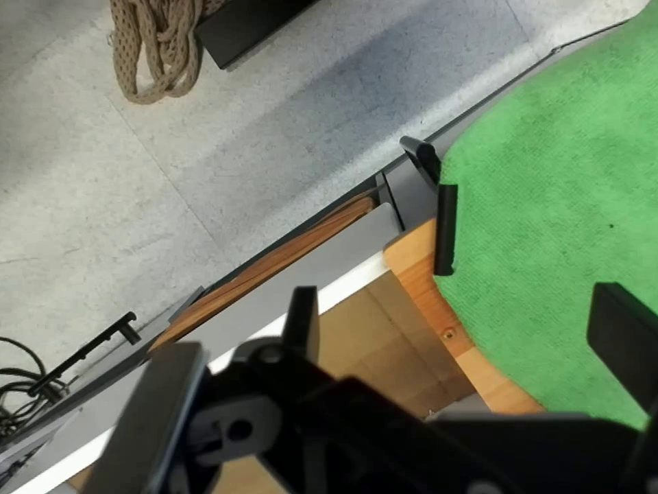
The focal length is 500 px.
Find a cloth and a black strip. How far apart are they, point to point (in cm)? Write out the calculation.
Cloth: at (629, 172), depth ~ 24.3 cm
Black strip: at (446, 208), depth ~ 24.5 cm
Offset in the image plane ~ 9.0 cm
Depth offset = 24.5 - 24.3 = 0.2 cm
Straight-line distance = sqrt(offset in the image plane**2 + depth offset**2) = sqrt(9.0**2 + 0.2**2) = 9.0 cm
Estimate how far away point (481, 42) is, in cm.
75.1
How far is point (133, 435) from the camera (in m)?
0.088
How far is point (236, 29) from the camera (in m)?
0.752
